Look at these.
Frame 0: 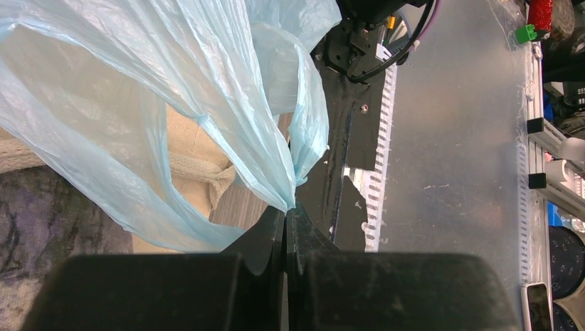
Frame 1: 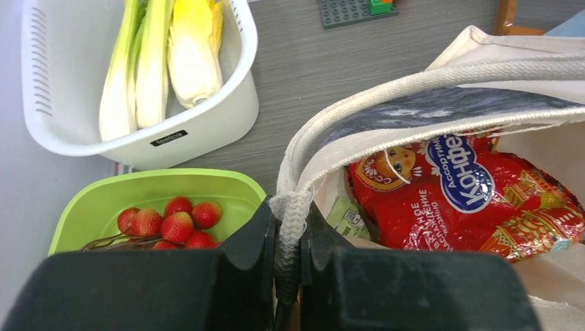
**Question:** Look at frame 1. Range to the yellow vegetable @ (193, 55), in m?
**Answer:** 0.443

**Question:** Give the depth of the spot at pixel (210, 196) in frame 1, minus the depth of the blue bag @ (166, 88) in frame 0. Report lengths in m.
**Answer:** 0.281

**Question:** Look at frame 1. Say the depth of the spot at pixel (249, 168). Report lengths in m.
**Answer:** 0.446

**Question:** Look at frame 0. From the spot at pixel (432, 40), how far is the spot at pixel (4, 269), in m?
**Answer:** 0.537

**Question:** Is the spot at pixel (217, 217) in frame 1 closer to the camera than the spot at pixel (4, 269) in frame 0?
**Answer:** nope

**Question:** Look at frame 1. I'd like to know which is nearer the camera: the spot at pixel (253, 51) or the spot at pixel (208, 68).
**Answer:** spot at pixel (253, 51)

